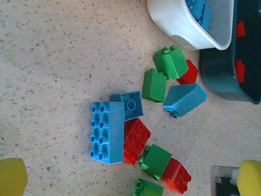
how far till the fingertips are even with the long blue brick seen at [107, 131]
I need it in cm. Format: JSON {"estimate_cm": 11.0}
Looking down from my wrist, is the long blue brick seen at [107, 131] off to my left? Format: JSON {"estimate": true}
